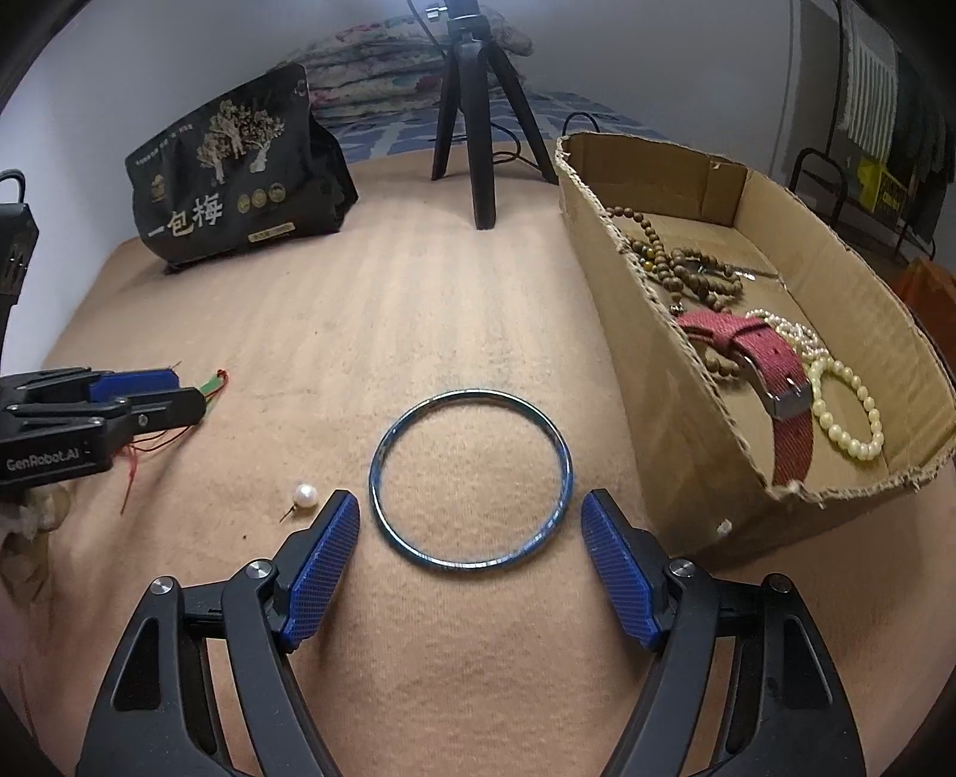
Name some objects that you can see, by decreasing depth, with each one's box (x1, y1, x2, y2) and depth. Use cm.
black snack bag: [125, 63, 358, 268]; 21.5 cm
brown wooden bead bracelet: [606, 206, 743, 380]; 16.7 cm
pearl earring: [280, 482, 320, 523]; 12.2 cm

